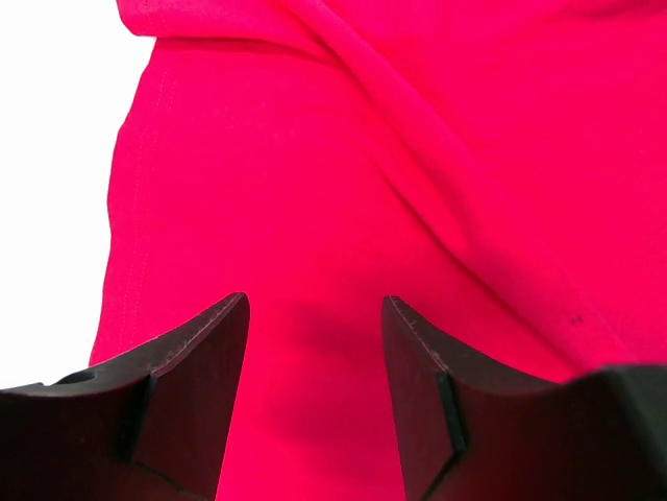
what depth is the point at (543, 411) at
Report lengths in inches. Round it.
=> 2 in
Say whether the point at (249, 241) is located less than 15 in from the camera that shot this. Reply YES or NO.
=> YES
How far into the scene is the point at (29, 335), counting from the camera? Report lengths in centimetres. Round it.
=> 22 cm
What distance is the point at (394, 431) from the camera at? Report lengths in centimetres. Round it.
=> 20 cm
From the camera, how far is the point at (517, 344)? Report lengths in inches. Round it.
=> 8 in
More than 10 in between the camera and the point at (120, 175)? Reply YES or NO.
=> NO
